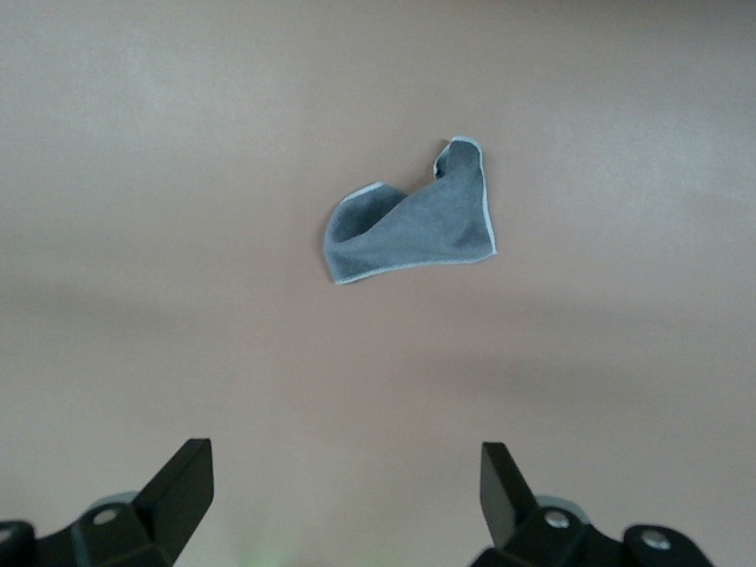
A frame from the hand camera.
In the tool frame, the up-or-down offset from the tool line to the towel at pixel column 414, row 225 is 0.086 meters up.
The forward distance from the fingertips along the gripper's pointing direction to the towel is 0.349 meters.
With respect to the gripper tips, the lateral displacement of the towel is 0.050 meters to the right.
